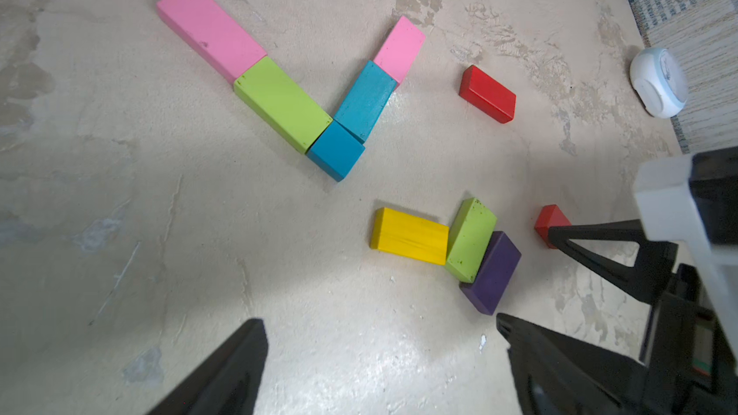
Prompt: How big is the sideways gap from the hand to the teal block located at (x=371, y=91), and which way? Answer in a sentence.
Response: I need to move sideways to line up with the teal block located at (x=371, y=91), and the move is 1.6 centimeters to the left.

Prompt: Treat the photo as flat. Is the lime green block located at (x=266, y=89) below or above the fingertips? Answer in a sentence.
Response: In the photo, the lime green block located at (x=266, y=89) is above the fingertips.

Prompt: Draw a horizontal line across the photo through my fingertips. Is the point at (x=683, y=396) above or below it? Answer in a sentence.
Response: The point at (x=683, y=396) appears below the fingertips in the photo.

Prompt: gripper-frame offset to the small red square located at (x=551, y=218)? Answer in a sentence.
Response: In the end effector's own frame, reaching the small red square located at (x=551, y=218) takes a move of 16.0 centimeters to the right, 8.4 centimeters down and 17.7 centimeters forward.

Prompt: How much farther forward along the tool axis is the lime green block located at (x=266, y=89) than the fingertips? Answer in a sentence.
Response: The axial distance from the jaws to the lime green block located at (x=266, y=89) is 13.2 centimeters.

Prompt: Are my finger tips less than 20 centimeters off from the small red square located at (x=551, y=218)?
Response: no

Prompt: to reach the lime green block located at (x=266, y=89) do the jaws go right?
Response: no

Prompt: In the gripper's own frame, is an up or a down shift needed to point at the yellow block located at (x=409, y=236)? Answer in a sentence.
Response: In the gripper's frame, the vertical direction toward the yellow block located at (x=409, y=236) is down.

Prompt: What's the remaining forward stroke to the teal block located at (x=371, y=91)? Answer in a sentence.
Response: The remaining forward travel before the fingers are even with the teal block located at (x=371, y=91) is 17.0 centimeters.

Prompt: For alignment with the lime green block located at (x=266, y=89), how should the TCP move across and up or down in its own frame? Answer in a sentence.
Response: In the gripper's frame, pointing the fingers straight at the lime green block located at (x=266, y=89) calls for a shift of 8.2 centimeters to the left and 4.6 centimeters up.

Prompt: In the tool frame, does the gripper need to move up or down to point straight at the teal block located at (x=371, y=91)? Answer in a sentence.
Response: In the gripper frame, pointing straight at the teal block located at (x=371, y=91) requires the gripper to move up.

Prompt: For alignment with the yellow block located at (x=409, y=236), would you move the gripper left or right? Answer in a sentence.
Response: To line up with the yellow block located at (x=409, y=236), the gripper must shift right.

